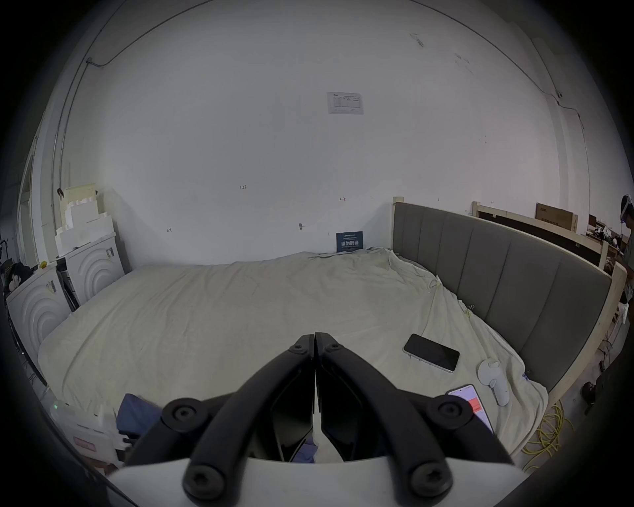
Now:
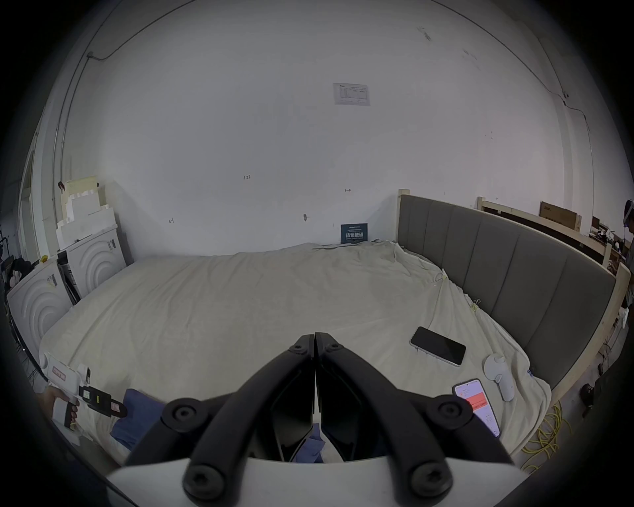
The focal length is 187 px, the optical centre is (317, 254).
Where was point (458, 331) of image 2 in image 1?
[452, 337]
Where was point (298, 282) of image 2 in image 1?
[293, 291]
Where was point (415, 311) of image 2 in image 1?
[409, 318]
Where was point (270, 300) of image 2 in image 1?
[266, 308]
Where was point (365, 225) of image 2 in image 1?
[360, 233]
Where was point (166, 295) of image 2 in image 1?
[164, 304]
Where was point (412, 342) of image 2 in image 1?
[405, 349]
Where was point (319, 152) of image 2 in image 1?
[314, 161]
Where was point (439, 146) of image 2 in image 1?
[432, 153]
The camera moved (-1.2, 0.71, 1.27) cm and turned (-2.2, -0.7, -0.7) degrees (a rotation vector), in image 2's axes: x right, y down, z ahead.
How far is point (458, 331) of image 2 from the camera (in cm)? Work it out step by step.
Same point in image 1: (452, 337)
Lens distortion: too large to triangulate
Depth by eye ≈ 39.6 cm
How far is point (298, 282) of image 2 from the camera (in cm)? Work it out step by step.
Same point in image 1: (293, 291)
Lens distortion: small
With the camera's turn undone = (293, 291) rotated by (2.2, 0.7, 0.7) degrees = (295, 283)
Disparity in x = 295 - 298 = -3 px, too small to triangulate
Depth by eye ≈ 73.1 cm
